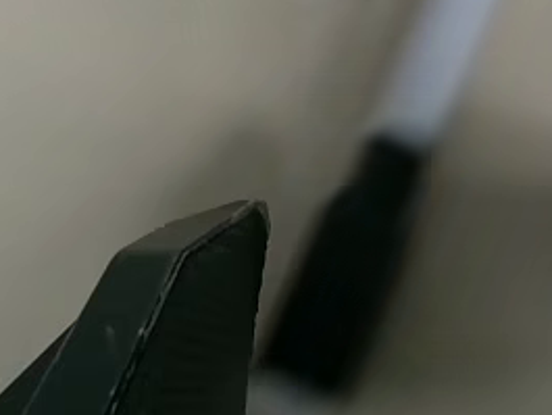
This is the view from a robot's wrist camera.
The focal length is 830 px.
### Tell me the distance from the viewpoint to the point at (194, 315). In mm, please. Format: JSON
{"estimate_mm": 79}

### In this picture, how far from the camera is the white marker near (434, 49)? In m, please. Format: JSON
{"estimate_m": 0.111}

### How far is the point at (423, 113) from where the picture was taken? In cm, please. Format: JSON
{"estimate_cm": 10.9}

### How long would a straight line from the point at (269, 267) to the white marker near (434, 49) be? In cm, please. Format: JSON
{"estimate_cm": 3.7}

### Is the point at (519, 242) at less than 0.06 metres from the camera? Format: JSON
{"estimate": false}

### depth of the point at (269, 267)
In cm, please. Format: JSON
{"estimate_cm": 10.9}

